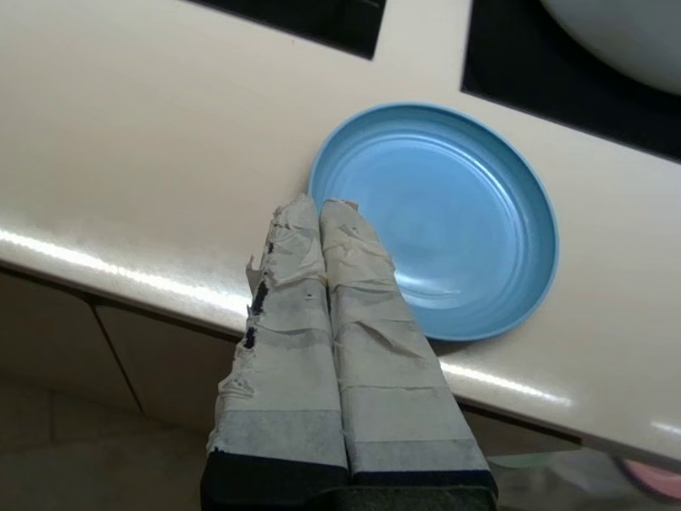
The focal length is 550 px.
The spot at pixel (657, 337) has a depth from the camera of 46.2 centimeters.
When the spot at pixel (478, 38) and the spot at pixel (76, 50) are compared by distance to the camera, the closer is the spot at pixel (76, 50).
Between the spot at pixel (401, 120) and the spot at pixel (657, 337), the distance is 26.5 centimeters.
